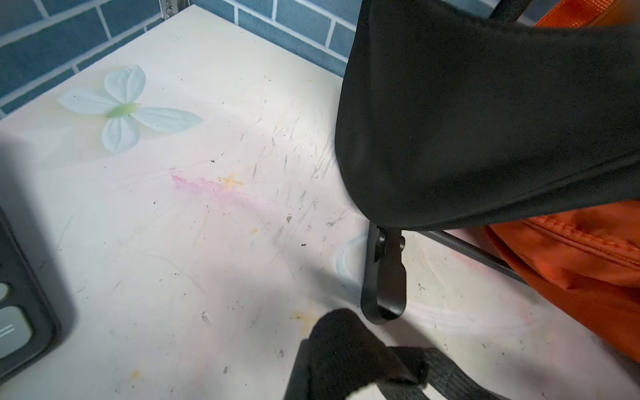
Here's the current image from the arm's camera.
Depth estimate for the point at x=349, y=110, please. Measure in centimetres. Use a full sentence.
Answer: Seen from the camera, the point at x=349, y=110 lies at a depth of 23.3cm.
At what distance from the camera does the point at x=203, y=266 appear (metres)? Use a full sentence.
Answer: The point at x=203, y=266 appears at a camera distance of 0.170m.
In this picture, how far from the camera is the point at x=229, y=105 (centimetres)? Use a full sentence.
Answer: The range from the camera to the point at x=229, y=105 is 25.4cm.
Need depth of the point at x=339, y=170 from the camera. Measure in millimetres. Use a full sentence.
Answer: The point at x=339, y=170 is at a depth of 254mm.
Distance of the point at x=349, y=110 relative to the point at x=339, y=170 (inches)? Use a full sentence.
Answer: A straight line from the point at x=339, y=170 to the point at x=349, y=110 would be 2.3in long.
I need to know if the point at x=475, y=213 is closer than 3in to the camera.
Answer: No
